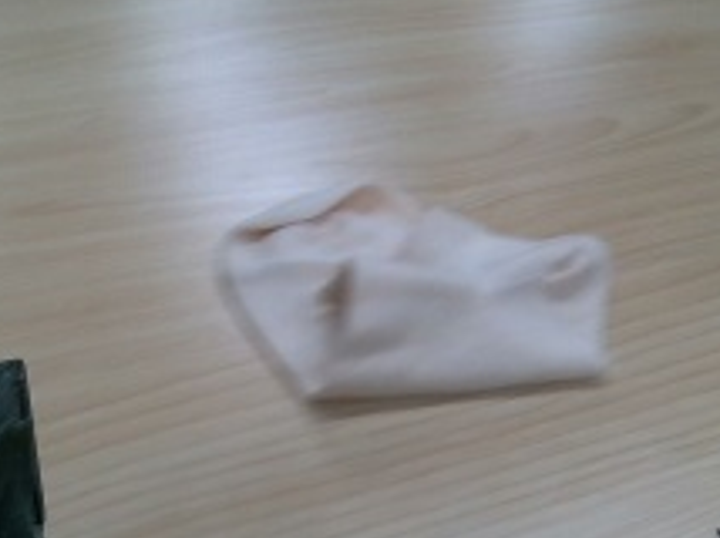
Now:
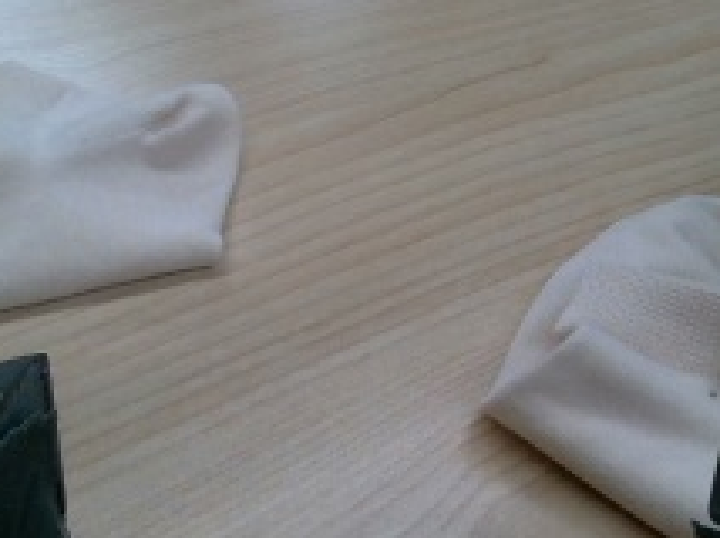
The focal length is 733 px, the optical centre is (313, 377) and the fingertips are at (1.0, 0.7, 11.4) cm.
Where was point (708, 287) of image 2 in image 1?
out of view
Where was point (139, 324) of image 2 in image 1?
[542, 418]
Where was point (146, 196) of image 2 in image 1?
[547, 322]
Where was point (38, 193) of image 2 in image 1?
[480, 314]
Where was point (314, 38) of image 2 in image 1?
[652, 196]
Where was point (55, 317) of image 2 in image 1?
[485, 404]
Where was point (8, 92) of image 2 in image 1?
[440, 231]
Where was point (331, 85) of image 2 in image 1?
[670, 238]
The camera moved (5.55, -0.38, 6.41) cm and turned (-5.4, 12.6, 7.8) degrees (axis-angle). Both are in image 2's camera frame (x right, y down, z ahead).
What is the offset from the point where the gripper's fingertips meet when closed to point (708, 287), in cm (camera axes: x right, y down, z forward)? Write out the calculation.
Match in image 1: out of view, so can't triangulate
Estimated depth ≈ 14.1 cm
Right of the camera = (x - centre x) × depth / focal length = (708 - 313) × 14.1 / 733 = 7.6 cm
Down from the camera = (y - centre y) × depth / focal length = (287 - 377) × 14.1 / 733 = -1.7 cm
Offset = (right, down, depth) - fingertips = (7.6, -1.7, 14.1) - (1.0, 0.7, 11.4) = (6.6, -2.4, 2.7) cm
Between the fingers? no
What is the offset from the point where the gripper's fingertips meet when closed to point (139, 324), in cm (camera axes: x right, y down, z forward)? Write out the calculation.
Match in image 1: (542, 418)
Lens distortion: small
Without the rotation = (542, 418) rotated by (5.4, -12.6, -7.8) degrees = (373, 329)
Disparity in x = 373 - 139 = 234 px
Pixels from centre = 373 - 313 = 60 px
Depth = (focal length × move right - pixels from centre × move ahead) / disparity = (733 × 5.55 - 60 × 6.41) / 234 = (4068.15 - 384.6) / 234 = 3683.55 / 234 = 15.7 cm
Right of the camera = (x - centre x) × depth / focal length = (139 - 313) × 15.7 / 733 = -3.7 cm
Down from the camera = (y - centre y) × depth / focal length = (324 - 377) × 15.7 / 733 = -1.1 cm
Offset = (right, down, depth) - fingertips = (-3.7, -1.1, 15.7) - (1.0, 0.7, 11.4) = (-4.7, -1.8, 4.3) cm
Between the fingers? no
